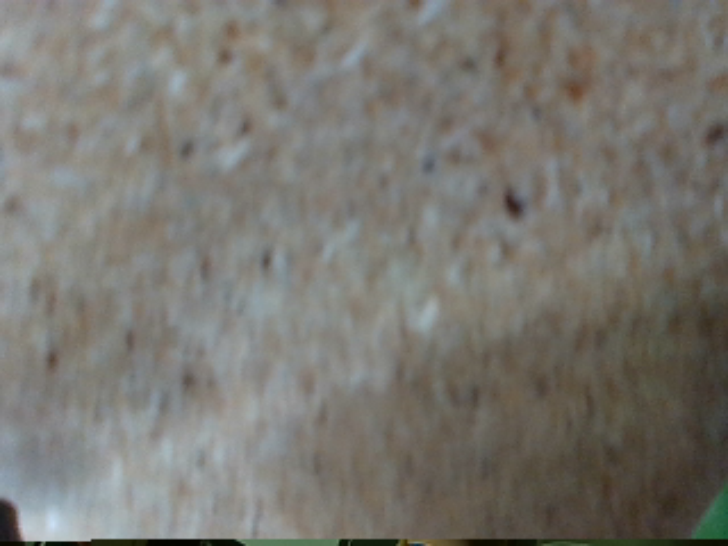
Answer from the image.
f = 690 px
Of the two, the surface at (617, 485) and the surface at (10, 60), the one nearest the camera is the surface at (10, 60).
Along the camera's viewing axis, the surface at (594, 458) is 3 inches out.
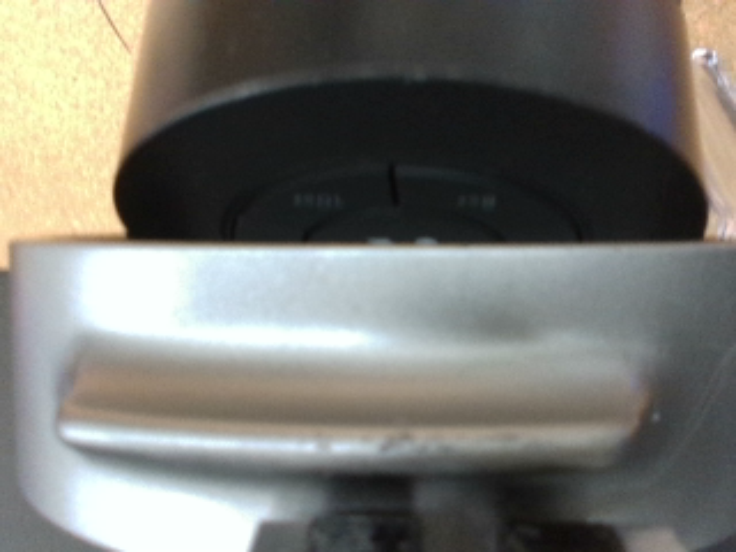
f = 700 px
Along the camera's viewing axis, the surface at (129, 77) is 19 inches out.
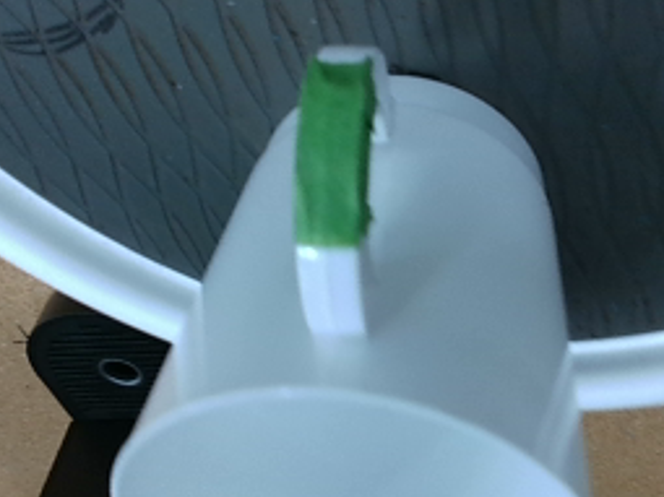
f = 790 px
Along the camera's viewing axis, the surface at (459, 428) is 4 inches out.
